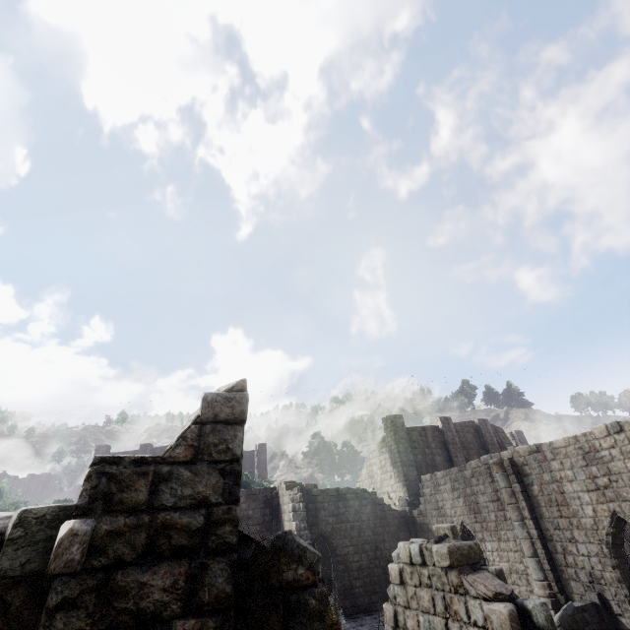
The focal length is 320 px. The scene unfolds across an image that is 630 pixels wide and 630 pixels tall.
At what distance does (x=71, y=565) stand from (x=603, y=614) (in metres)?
17.5

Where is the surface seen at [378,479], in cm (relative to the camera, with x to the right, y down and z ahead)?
(549, 1426, 2723)

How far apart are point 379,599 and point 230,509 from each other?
914 inches

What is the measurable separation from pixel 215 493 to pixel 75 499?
9804 cm

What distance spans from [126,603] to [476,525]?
20.1m

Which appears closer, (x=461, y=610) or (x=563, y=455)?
(x=461, y=610)

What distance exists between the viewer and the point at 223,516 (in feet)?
9.20

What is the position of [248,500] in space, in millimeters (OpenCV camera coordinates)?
(-4239, 11836, 20094)

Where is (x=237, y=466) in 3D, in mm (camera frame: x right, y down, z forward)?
(-752, 1470, 3064)

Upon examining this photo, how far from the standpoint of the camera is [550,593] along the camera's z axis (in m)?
12.8

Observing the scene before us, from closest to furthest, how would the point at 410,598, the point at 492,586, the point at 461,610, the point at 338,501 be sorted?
the point at 492,586 → the point at 461,610 → the point at 410,598 → the point at 338,501

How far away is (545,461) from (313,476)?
7451 cm

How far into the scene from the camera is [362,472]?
29.8 m

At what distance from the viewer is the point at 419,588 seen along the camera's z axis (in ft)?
22.9

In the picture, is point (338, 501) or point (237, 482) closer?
point (237, 482)

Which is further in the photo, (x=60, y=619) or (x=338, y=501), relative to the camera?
(x=338, y=501)

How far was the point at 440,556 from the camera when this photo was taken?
640 centimetres

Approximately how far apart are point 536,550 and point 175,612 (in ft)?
57.2

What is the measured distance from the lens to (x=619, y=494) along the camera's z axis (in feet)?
37.4

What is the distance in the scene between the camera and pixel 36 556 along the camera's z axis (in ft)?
8.14

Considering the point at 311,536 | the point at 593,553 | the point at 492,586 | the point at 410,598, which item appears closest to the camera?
the point at 492,586

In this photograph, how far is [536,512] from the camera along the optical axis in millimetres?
14148

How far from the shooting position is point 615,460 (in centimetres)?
1163
